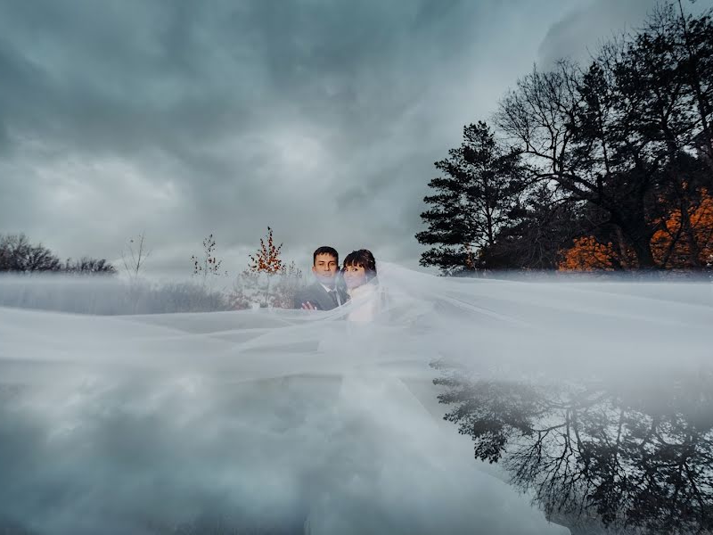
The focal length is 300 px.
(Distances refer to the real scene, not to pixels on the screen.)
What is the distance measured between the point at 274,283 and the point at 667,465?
1282 cm

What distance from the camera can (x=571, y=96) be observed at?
457 inches

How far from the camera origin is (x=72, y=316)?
2.55m

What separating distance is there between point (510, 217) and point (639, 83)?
19.2ft

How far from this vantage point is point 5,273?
15.7 ft

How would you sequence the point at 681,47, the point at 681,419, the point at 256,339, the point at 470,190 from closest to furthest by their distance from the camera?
the point at 681,419 < the point at 256,339 < the point at 681,47 < the point at 470,190

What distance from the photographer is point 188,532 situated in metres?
1.02

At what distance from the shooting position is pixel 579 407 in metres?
1.78

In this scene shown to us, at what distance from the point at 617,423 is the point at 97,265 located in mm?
11799

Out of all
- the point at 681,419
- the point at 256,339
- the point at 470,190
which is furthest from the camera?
the point at 470,190

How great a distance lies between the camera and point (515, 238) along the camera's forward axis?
12.1m

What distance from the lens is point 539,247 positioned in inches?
404

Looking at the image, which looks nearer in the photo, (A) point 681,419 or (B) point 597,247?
(A) point 681,419

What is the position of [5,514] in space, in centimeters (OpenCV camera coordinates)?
(-114, 80, 99)

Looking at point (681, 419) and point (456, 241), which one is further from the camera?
point (456, 241)

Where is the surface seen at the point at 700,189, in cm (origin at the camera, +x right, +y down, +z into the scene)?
(1304, -295, 1108)

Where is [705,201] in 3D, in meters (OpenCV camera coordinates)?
(14.65, -2.75, 12.28)

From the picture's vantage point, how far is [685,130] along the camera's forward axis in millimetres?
9536

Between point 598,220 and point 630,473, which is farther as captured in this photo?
point 598,220

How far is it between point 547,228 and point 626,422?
10640 mm

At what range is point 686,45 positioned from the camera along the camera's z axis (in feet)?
30.6

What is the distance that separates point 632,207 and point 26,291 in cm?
1627

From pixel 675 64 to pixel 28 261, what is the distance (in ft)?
71.1
